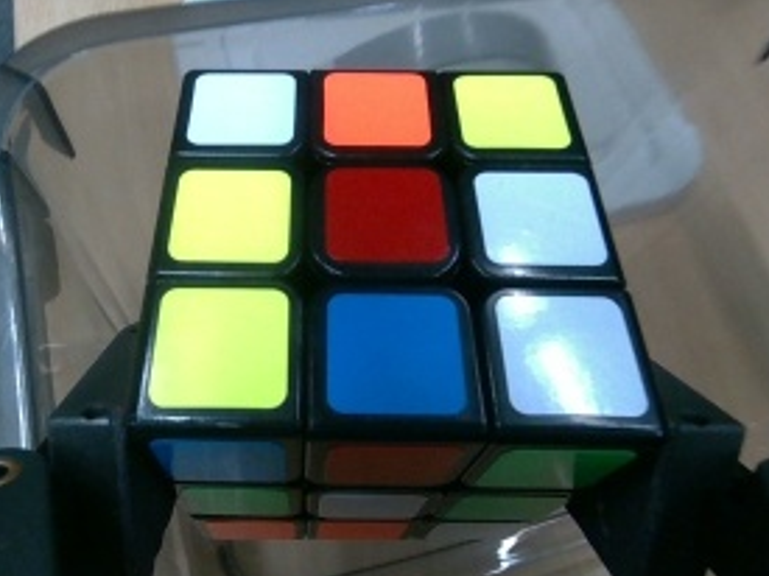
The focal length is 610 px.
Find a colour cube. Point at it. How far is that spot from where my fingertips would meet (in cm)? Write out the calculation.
Where the fingertips would meet: at (349, 365), depth ≈ 11.2 cm
Colour cube: at (395, 390), depth ≈ 6.7 cm
Ahead = object depth - fingertip depth = 6.7 - 11.2 = -4.5 cm
Right of the fingertips ≈ 0.2 cm
Down from the fingertips ≈ 0.0 cm
Straight-line distance = sqrt(ahead^2 + right^2 + down^2) = sqrt((-4.5)^2 + 0.2^2 + 0.0^2) = 4.5 cm
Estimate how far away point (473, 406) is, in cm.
6.7
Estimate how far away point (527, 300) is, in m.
0.073
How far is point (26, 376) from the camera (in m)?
0.117
